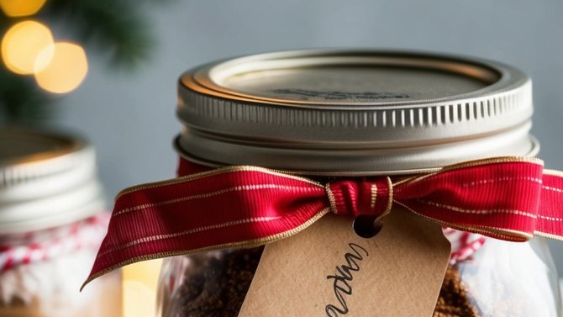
The metal jar lid at (352, 110) length? Report lengths in mm. Use a full sentence. -> Measured along its longest side, the metal jar lid at (352, 110) is about 80 mm.
Measure the straight-line distance from the red ribbon at (303, 203) to the metal jar lid at (352, 110). Report lengths in mm. Use a full sentence. -> The distance separating the red ribbon at (303, 203) and the metal jar lid at (352, 110) is roughly 23 mm.
